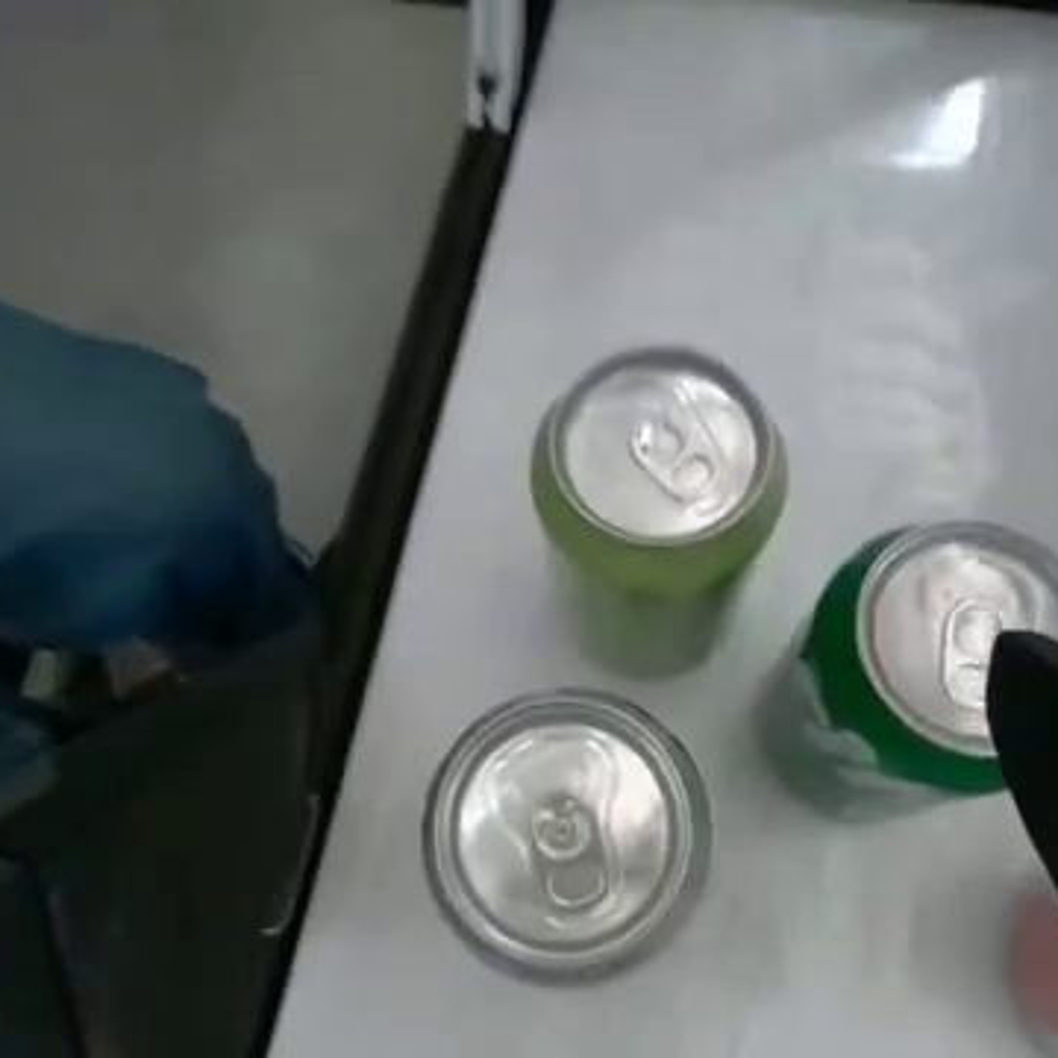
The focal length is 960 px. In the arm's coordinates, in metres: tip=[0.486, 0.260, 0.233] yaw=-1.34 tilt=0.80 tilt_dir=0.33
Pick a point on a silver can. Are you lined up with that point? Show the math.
Silver can: pixel (568, 827)
Going straight down, the gripper lands at: (672, 824)
Error right in the picture ~ -0.022 m
Error up in the picture ~ -0.001 m
Picture right, in the arm's axes = (cos(yaw), sin(yaw)) = (cos(-1.34), sin(-1.34)) = (0.229, -0.973)
Picture up, in the arm's axes = (-sin(yaw), cos(yaw)) = (0.973, 0.229)
Move = error right * picture right + error up * picture up = -0.022 * (0.229, -0.973) + (-0.001) * (0.973, 0.229) = (-0.006, 0.021) m
Goal = tip + move = (0.486, 0.260) + (-0.006, 0.021) = (0.480, 0.281) m
Distance to move = sqrt((-0.006)**2 + 0.021**2) = 0.022 m
Lined up (within 0.02 m)? 0.022 >= 0.02, so no
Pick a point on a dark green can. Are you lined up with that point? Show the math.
Dark green can: pixel (909, 671)
Going straight down, the gripper lands at: (672, 824)
Error right in the picture ~ 0.054 m
Error up in the picture ~ 0.032 m
Picture right, in the arm's axes = (cos(yaw), sin(yaw)) = (cos(-1.34), sin(-1.34)) = (0.229, -0.973)
Picture up, in the arm's axes = (-sin(yaw), cos(yaw)) = (0.973, 0.229)
Move = error right * picture right + error up * picture up = 0.054 * (0.229, -0.973) + 0.032 * (0.973, 0.229) = (0.044, -0.045) m
Goal = tip + move = (0.486, 0.260) + (0.044, -0.045) = (0.530, 0.215) m
Distance to move = sqrt(0.044**2 + (-0.045)**2) = 0.063 m
Lined up (within 0.02 m)? 0.063 >= 0.02, so no
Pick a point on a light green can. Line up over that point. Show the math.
Light green can: pixel (656, 483)
Going straight down, the gripper lands at: (672, 824)
Error right in the picture ~ -0.001 m
Error up in the picture ~ 0.080 m
Picture right, in the arm's axes = (cos(yaw), sin(yaw)) = (cos(-1.34), sin(-1.34)) = (0.229, -0.973)
Picture up, in the arm's axes = (-sin(yaw), cos(yaw)) = (0.973, 0.229)
Move = error right * picture right + error up * picture up = -0.001 * (0.229, -0.973) + 0.080 * (0.973, 0.229) = (0.078, 0.019) m
Goal = tip + move = (0.486, 0.260) + (0.078, 0.019) = (0.564, 0.279) m
Distance to move = sqrt(0.078**2 + 0.019**2) = 0.080 m
Lined up to begin with (within 0.02 m)? 0.080 >= 0.02, so no
